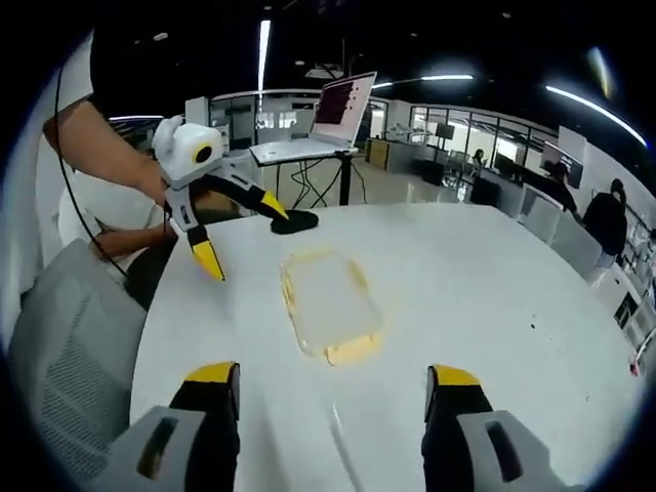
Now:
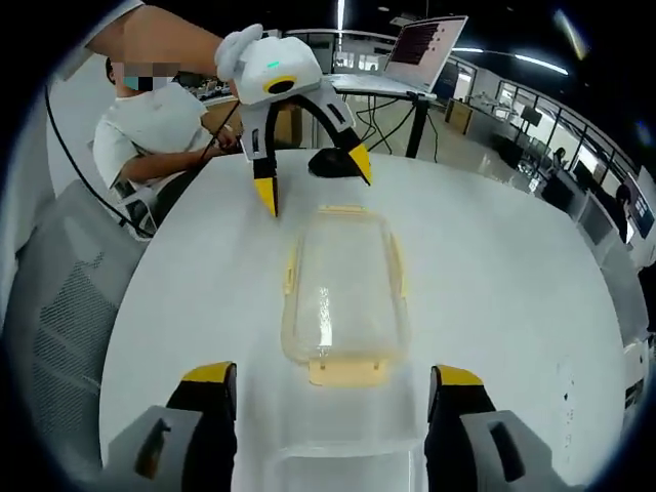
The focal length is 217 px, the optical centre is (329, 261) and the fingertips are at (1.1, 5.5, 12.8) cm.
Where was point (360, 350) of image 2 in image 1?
[355, 334]
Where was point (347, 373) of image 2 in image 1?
[354, 348]
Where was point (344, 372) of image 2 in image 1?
[352, 348]
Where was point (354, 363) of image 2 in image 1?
[355, 340]
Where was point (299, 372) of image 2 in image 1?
[318, 360]
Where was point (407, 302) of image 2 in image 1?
[376, 301]
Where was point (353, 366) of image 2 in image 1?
[355, 342]
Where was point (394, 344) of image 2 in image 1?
[376, 325]
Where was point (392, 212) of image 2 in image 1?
[345, 247]
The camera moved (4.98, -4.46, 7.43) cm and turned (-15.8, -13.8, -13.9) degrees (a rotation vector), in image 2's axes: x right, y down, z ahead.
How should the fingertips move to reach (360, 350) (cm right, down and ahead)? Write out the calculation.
Same point in image 1: (355, 334)
Lens distortion: small
Without the rotation = (355, 334) rotated by (15.8, 13.8, 13.9) degrees = (396, 284)
Disparity in y = 284 - 350 = -66 px
Pixels from centre = 284 - 261 = 23 px
Depth = (focal length * move down - pixels from centre * move ahead) / disparity = (217 * (-4.46) - 23 * 7.43) / (-66) = (-967.82 - 170.89) / (-66) = -1138.71 / (-66) = 17.3 cm
Right of the camera ~ 2.7 cm
Down from the camera ~ 7.6 cm
Offset = (right, down, depth) - fingertips = (2.7, 7.6, 17.3) - (1.1, 5.5, 12.8) = (1.6, 2.1, 4.5) cm
Would closing now pinch that exact spot? no
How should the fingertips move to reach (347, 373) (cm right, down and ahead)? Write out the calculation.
Same point in image 1: (354, 348)
Lens distortion: small
Without the rotation = (354, 348) rotated by (15.8, 13.8, 13.9) degrees = (391, 296)
Disparity in y = 296 - 373 = -77 px
Pixels from centre = 296 - 261 = 35 px
Depth = (focal length * move down - pixels from centre * move ahead) / disparity = (217 * (-4.46) - 35 * 7.43) / (-77) = (-967.82 - 260.05) / (-77) = -1227.87 / (-77) = 15.9 cm
Right of the camera ~ 1.5 cm
Down from the camera ~ 9.0 cm
Offset = (right, down, depth) - fingertips = (1.5, 9.0, 15.9) - (1.1, 5.5, 12.8) = (0.4, 3.5, 3.1) cm
Would closing now pinch that exact spot? no
